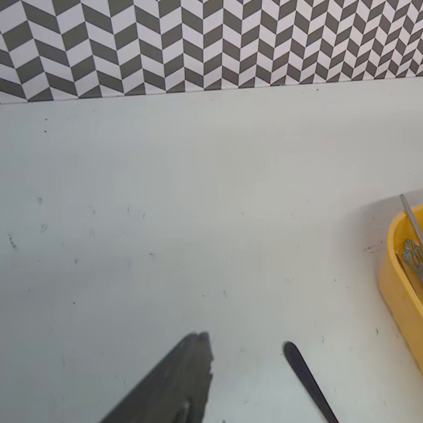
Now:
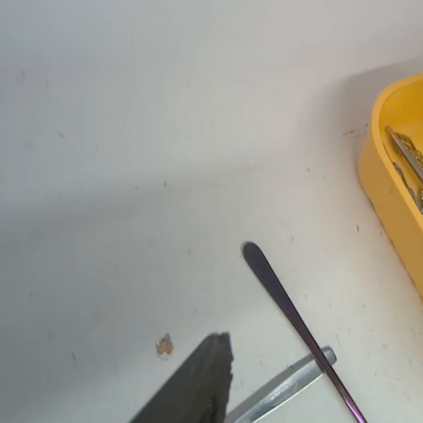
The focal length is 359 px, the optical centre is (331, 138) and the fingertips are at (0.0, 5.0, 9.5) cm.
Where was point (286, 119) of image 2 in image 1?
[314, 239]
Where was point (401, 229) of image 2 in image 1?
[415, 333]
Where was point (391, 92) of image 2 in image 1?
[402, 217]
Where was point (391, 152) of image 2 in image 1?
[403, 264]
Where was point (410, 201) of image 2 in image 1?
[420, 305]
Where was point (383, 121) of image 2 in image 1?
[397, 239]
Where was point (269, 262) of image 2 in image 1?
[305, 360]
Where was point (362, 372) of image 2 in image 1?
out of view
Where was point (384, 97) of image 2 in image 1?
[397, 222]
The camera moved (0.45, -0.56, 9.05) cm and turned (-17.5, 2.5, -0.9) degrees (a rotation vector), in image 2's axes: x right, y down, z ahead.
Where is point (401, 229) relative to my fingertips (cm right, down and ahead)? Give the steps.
Same point in image 1: (415, 333)
Lens distortion: small, but non-square pixels can throw off triangulation
Depth by eye ≈ 26.3 cm
Right of the camera ≈ 5.1 cm
Down from the camera ≈ 6.2 cm
From the fingertips = (right, down, depth) − fingertips = (5.1, 6.2, 26.3) − (0.0, 5.0, 9.5) = (5.1, 1.2, 16.8) cm
Would closing now pinch that exact spot? no
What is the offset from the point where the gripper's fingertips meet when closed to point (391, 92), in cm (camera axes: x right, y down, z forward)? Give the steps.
Same point in image 1: (402, 217)
Lens distortion: small, but non-square pixels can throw off triangulation
Depth by eye ≈ 28.6 cm
Right of the camera ≈ 4.8 cm
Down from the camera ≈ -3.5 cm
From the fingertips = (right, down, depth) − fingertips = (4.8, -3.5, 28.6) − (0.0, 5.0, 9.5) = (4.8, -8.5, 19.1) cm
Would closing now pinch that exact spot? no
